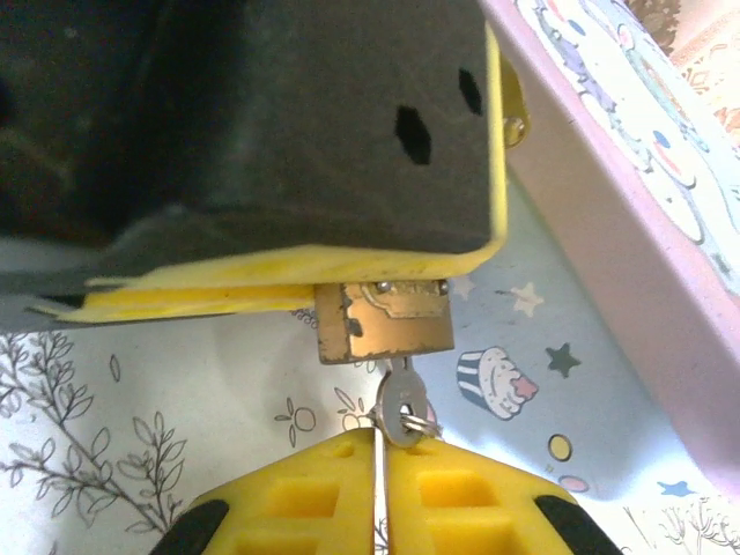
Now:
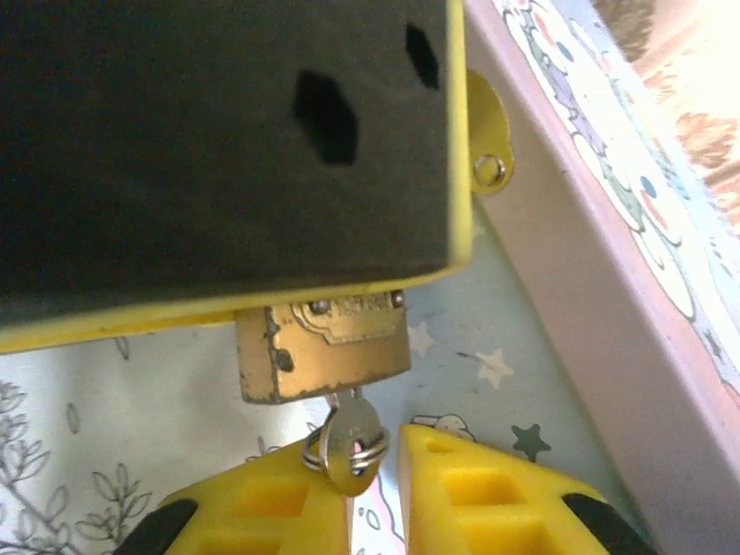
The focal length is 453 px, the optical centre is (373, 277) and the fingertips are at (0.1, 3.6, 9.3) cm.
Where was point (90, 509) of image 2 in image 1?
[130, 450]
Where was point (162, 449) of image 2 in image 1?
[198, 401]
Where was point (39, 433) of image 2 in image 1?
[85, 379]
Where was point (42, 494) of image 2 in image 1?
[87, 433]
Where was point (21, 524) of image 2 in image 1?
[69, 458]
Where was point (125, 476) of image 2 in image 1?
[162, 424]
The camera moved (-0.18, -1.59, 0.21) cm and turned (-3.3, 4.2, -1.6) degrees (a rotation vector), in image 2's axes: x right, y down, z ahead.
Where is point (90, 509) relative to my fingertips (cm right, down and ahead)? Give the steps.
Match in image 1: (130, 450)
Lens distortion: small
Corrected for the turn = (130, 450) rotated by (3.3, -4.2, 1.6) degrees = (86, 420)
Parallax in y = 420 - 509 = -89 px
Pixels from centre = 420 - 277 = 143 px
Depth = (focal length × move down - pixels from centre × move ahead) / parallax = (453 × (-1.59) - 143 × 0.21) / (-89) = (-720.27 - 30.03) / (-89) = -750.3 / (-89) = 8.4 cm
Right of the camera = (x - centre x) × depth / focal length = (90 - 373) × 8.4 / 453 = -5.2 cm
Down from the camera = (y - centre y) × depth / focal length = (509 - 277) × 8.4 / 453 = 4.3 cm
Offset = (right, down, depth) - fingertips = (-5.2, 4.3, 8.4) - (0.1, 3.6, 9.3) = (-5.3, 0.7, -0.9) cm
If I closed now, would that point be between the fingertips? no
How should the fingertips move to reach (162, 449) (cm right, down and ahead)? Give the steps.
Match in image 1: (198, 401)
Lens distortion: small
Corrected for the turn = (198, 401) rotated by (3.3, -4.2, 1.6) degrees = (158, 371)
Parallax in y = 371 - 449 = -78 px
Pixels from centre = 371 - 277 = 94 px
Depth = (focal length × move down - pixels from centre × move ahead) / parallax = (453 × (-1.59) - 94 × 0.21) / (-78) = (-720.27 - 19.74) / (-78) = -740.01 / (-78) = 9.5 cm
Right of the camera = (x - centre x) × depth / focal length = (162 - 373) × 9.5 / 453 = -4.4 cm
Down from the camera = (y - centre y) × depth / focal length = (449 - 277) × 9.5 / 453 = 3.6 cm
Offset = (right, down, depth) - fingertips = (-4.4, 3.6, 9.5) - (0.1, 3.6, 9.3) = (-4.5, 0.0, 0.2) cm
If I closed now, would that point be between the fingertips? maybe
